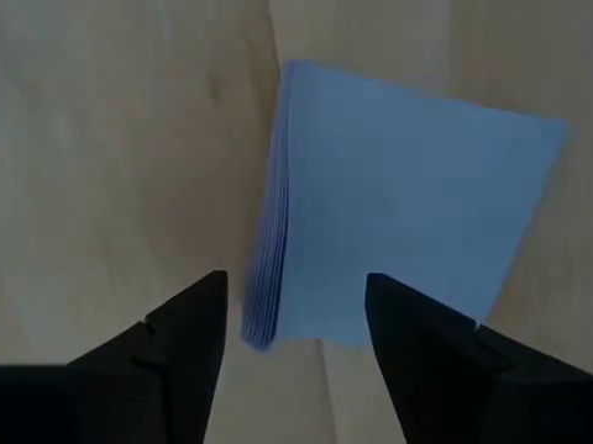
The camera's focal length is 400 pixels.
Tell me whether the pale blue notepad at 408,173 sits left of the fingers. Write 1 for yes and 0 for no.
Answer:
0
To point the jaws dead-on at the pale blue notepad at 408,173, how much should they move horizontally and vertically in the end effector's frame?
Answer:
29 mm right, 31 mm up
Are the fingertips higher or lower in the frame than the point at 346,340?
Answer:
higher
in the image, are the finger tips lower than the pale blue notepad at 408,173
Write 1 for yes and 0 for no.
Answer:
1
